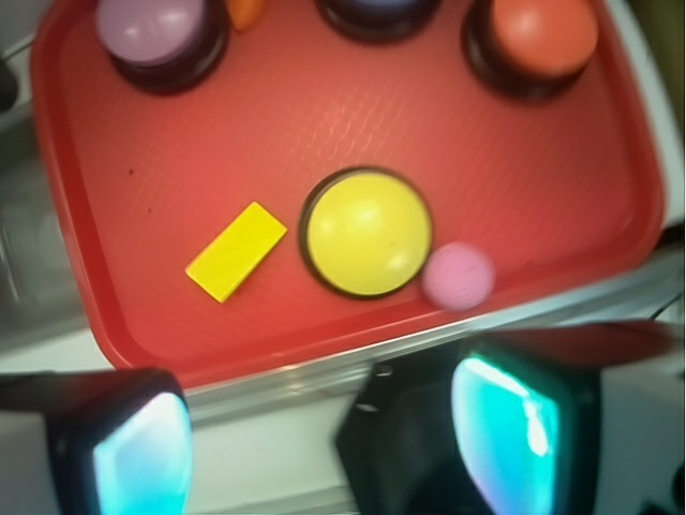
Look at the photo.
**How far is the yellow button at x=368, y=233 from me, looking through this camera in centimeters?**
~20.4 centimetres

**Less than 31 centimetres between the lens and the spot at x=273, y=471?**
Yes

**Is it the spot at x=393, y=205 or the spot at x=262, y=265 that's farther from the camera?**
The spot at x=262, y=265

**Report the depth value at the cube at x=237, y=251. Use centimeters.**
~22.6 centimetres

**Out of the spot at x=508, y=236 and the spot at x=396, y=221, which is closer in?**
The spot at x=396, y=221

